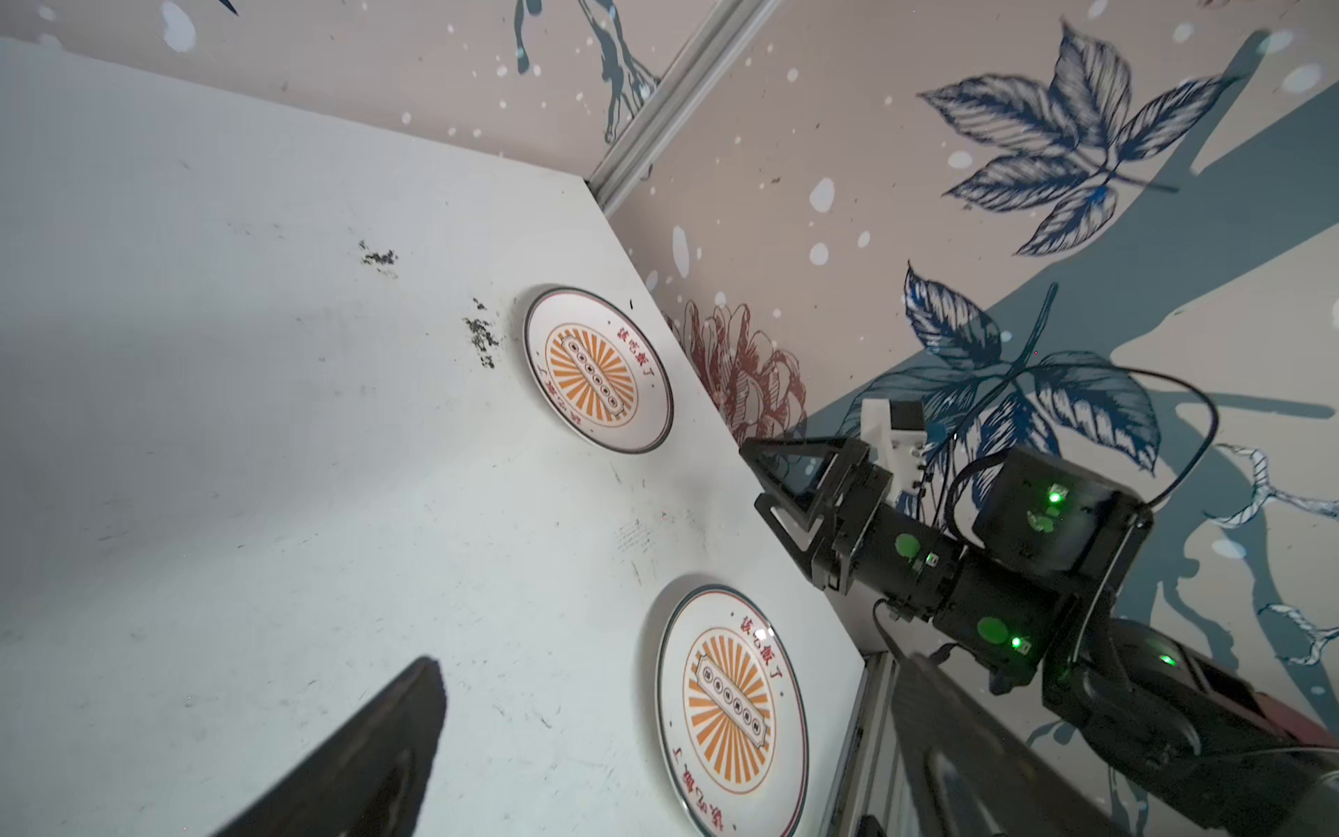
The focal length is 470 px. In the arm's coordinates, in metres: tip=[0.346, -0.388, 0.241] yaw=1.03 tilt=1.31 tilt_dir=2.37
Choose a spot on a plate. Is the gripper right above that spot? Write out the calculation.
Plate: at (597, 367)
Spot straight below the gripper: (338, 799)
Gap right in the picture ≈ 0.096 m
Gap up in the picture ≈ 0.330 m
Picture right, in the arm's axes = (cos(yaw), sin(yaw)) = (cos(1.03), sin(1.03)) = (0.515, 0.857)
Picture up, in the arm's axes = (-sin(yaw), cos(yaw)) = (-0.857, 0.515)
Move = gap right · picture right + gap up · picture up = 0.096 · (0.515, 0.857) + 0.330 · (-0.857, 0.515) = (-0.233, 0.252) m
New position = tip + move = (0.346, -0.388) + (-0.233, 0.252) = (0.113, -0.136) m
Length of the move = √((-0.233)² + 0.252²) = 0.343 m
Lined up (within 0.02 m)? 0.343 ≥ 0.02, so no
